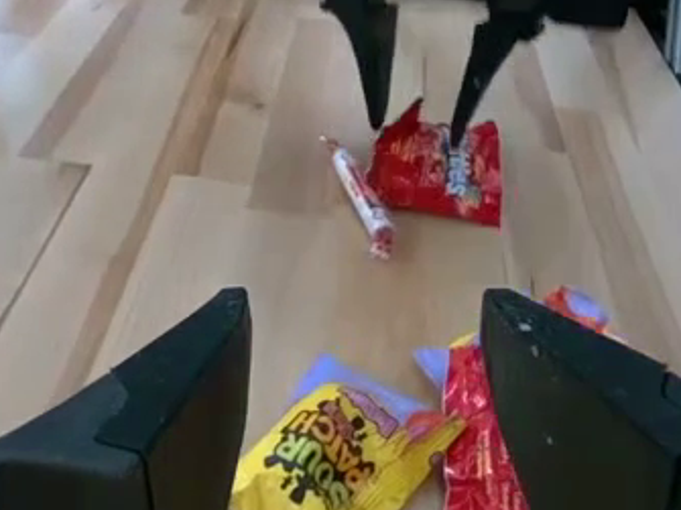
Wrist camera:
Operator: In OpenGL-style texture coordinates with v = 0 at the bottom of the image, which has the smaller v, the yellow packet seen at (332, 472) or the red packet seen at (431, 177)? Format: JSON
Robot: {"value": "the yellow packet"}
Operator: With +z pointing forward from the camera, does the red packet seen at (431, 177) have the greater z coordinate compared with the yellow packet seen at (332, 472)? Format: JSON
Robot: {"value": "yes"}
